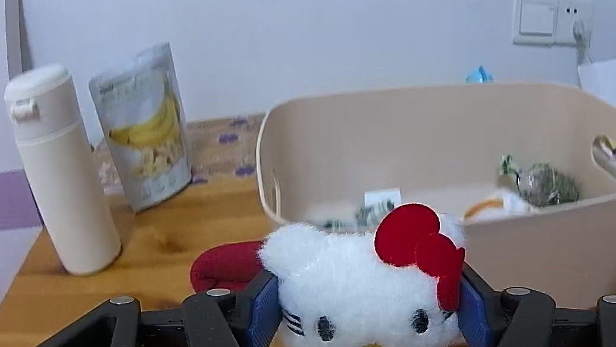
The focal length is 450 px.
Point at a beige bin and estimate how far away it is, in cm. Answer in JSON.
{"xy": [434, 143], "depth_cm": 41.1}
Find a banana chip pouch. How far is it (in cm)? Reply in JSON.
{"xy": [137, 101], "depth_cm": 40.5}
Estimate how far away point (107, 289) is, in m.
0.32
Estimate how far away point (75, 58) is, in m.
0.55
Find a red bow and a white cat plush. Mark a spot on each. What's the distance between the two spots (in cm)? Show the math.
Red bow: pixel (407, 238), depth ≈ 13.0 cm
White cat plush: pixel (365, 302), depth ≈ 12.2 cm
Difference in the image plane ≈ 2.1 cm
Depth difference = 13.0 − 12.2 = 0.8 cm
Distance = √(difference in the image plane² + depth difference²) = √(2.1² + 0.8²) = 2.2 cm
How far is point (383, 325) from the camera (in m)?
0.12
